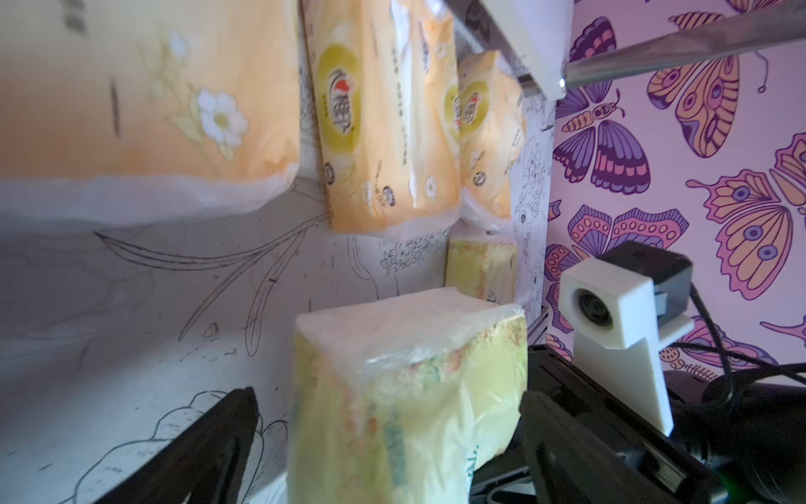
The fingertips would draw even with the pale yellow-green tissue pack seen at (482, 254) after a forward move of 16.0 centimeters.
To bring the tool in line with the pale yellow-green tissue pack seen at (482, 254), nudge it right.
